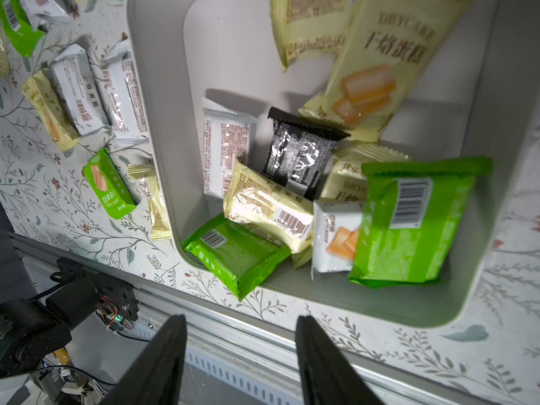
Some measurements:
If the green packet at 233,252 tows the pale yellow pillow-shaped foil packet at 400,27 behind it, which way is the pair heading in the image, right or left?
Left.
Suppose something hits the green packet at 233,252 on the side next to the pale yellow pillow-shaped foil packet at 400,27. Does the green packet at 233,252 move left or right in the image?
Left.
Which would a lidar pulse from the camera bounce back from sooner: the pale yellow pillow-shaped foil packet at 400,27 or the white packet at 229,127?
The pale yellow pillow-shaped foil packet.
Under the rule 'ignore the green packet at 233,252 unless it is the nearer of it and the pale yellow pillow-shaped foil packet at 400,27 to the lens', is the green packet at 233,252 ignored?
Yes.
